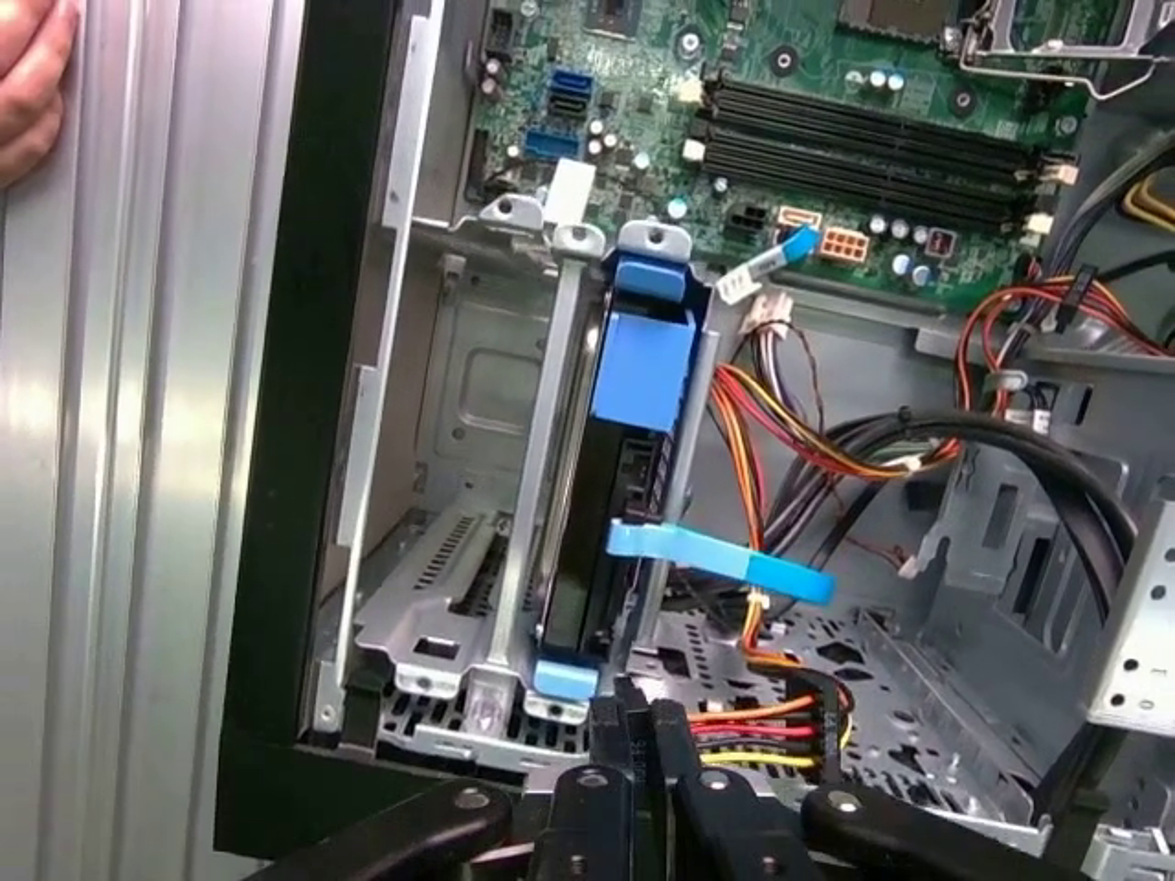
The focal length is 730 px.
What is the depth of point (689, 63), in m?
0.297
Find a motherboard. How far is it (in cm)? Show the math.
Position in the image: (737, 120)
Edge pixels: (478, 70), (1075, 175)
Span in pixels = √((1075 - 478)² + (175 - 70)²) = 606 px
Physical span ≈ 24.1 cm
Depth = focal length · physical span / span in pixels = 730 · 24.1 / 606 = 29.0 cm
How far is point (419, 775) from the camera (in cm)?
18.2
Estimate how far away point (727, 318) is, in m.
0.323
